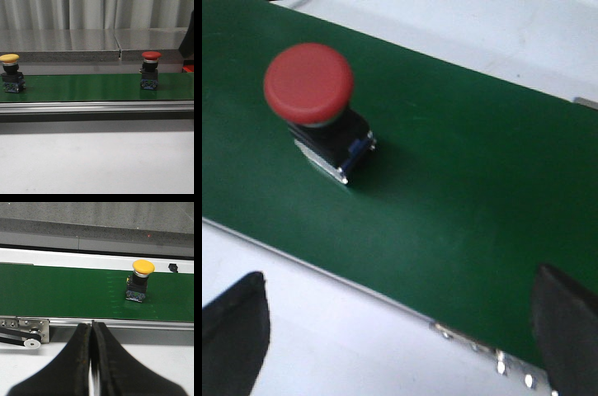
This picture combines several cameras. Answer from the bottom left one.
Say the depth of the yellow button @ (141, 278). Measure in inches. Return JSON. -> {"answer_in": 13.8}
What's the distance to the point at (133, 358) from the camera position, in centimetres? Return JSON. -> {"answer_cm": 8.0}
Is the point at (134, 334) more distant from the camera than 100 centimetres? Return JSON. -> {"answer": false}
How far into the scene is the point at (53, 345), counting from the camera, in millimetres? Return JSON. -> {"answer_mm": 378}
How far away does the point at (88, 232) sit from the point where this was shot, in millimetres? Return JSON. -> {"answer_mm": 576}
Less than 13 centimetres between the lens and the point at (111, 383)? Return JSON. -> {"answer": true}
